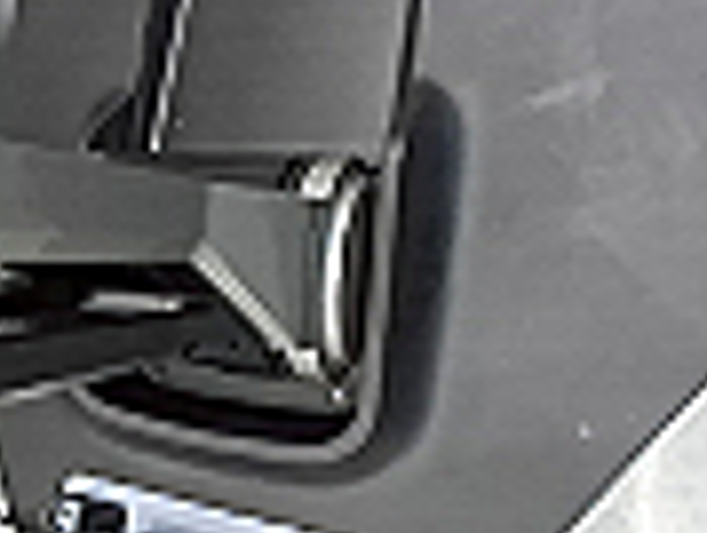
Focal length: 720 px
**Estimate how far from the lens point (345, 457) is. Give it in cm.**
40.9 cm.

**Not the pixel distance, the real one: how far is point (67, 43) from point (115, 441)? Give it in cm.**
29.6 cm.

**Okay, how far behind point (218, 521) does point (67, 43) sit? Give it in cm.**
8.5 cm.

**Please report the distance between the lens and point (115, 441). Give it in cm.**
47.0 cm.

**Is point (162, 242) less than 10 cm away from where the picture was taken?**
No.

